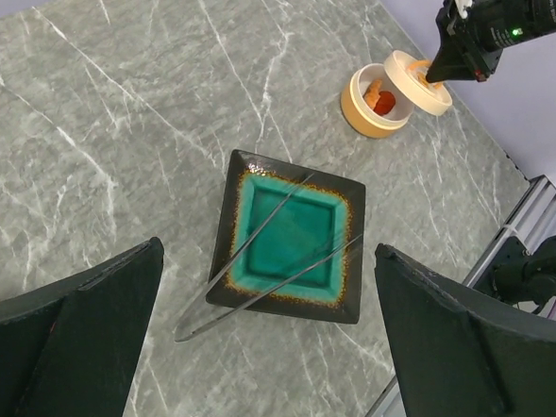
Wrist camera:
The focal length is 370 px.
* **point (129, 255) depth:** 12.6 centimetres
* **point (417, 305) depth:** 10.2 centimetres
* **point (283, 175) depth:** 52.4 centimetres
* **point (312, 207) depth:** 53.4 centimetres
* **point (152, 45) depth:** 53.7 centimetres
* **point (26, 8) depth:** 49.0 centimetres
